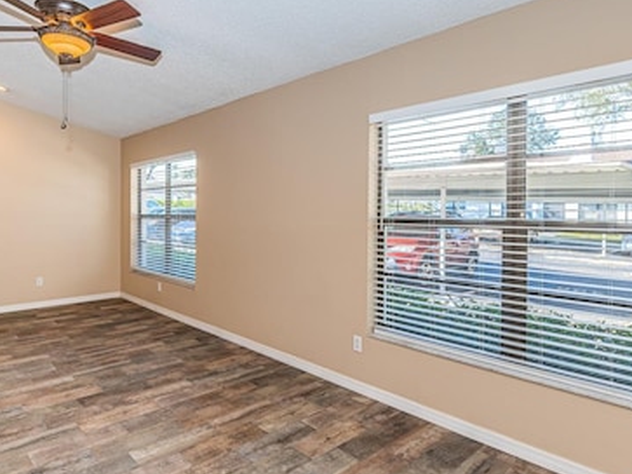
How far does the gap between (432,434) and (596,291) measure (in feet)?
4.26

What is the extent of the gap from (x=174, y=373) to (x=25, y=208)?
3.82 metres

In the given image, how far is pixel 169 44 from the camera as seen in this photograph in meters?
3.28

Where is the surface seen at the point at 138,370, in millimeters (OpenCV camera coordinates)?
(-1616, 1194, 3647)

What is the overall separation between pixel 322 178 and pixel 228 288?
5.85 ft

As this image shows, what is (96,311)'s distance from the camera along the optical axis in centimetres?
565

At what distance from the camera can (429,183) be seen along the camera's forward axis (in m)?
3.07

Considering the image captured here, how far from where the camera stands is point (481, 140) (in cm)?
283

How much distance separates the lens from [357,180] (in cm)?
339

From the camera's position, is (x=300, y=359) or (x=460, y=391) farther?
(x=300, y=359)

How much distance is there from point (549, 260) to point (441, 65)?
1419mm

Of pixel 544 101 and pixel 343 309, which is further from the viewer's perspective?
pixel 343 309

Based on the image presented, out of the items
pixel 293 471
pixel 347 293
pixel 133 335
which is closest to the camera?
pixel 293 471

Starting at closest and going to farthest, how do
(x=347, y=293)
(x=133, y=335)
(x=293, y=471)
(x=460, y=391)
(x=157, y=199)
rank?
(x=293, y=471) < (x=460, y=391) < (x=347, y=293) < (x=133, y=335) < (x=157, y=199)

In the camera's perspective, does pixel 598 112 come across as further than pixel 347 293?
No

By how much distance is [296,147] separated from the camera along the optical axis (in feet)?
12.6

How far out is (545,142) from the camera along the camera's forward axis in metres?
2.60

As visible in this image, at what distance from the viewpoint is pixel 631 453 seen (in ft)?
7.65

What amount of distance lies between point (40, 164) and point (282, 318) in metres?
4.39

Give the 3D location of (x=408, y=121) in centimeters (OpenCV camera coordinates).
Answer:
(64, -85, 316)

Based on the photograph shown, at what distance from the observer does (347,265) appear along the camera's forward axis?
137 inches

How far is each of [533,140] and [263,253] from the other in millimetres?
2501

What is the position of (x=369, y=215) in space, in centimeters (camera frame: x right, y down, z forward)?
(39, -17, 335)
